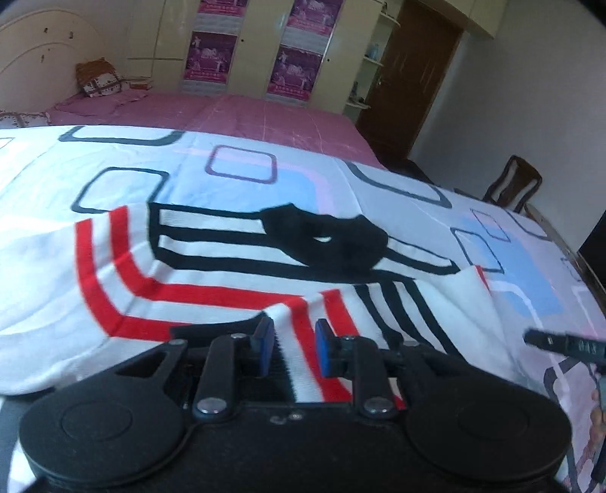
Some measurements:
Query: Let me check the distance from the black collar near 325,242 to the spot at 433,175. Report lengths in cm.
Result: 300.0 cm
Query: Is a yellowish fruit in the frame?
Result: No
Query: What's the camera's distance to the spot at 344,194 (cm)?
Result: 40.1 cm
